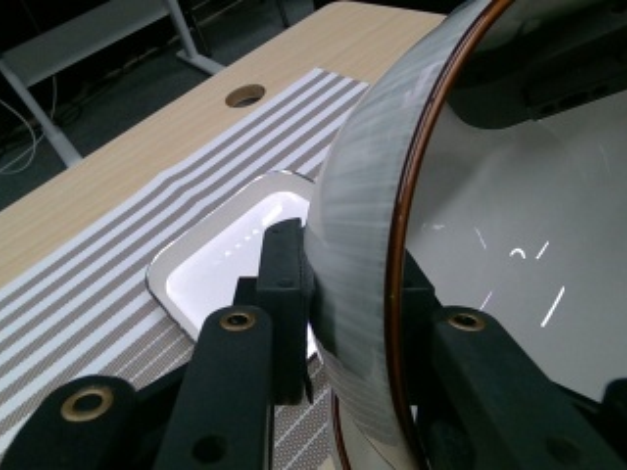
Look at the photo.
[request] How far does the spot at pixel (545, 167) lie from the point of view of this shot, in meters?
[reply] 0.146
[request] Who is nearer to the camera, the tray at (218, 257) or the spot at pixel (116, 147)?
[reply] tray at (218, 257)
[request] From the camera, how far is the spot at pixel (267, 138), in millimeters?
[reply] 434
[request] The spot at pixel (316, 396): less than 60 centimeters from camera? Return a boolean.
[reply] True
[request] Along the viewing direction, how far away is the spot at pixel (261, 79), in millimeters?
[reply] 521
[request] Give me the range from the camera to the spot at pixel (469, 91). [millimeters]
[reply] 96
